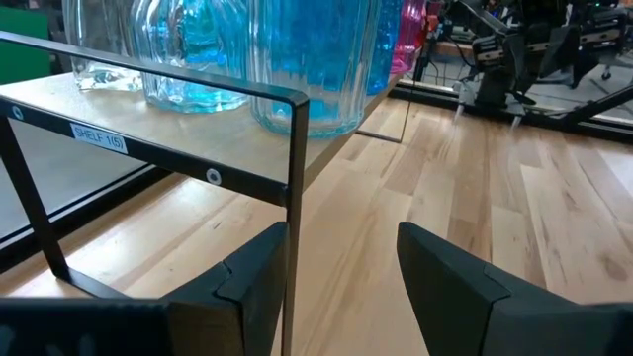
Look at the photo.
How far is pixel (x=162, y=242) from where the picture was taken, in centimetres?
28.9 centimetres
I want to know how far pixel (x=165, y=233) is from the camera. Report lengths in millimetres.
300 millimetres
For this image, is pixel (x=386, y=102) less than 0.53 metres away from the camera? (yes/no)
no
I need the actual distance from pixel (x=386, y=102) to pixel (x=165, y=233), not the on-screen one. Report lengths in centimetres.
51.3 centimetres
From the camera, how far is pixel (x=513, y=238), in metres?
0.325 metres
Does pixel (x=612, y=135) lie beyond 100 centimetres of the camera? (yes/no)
no
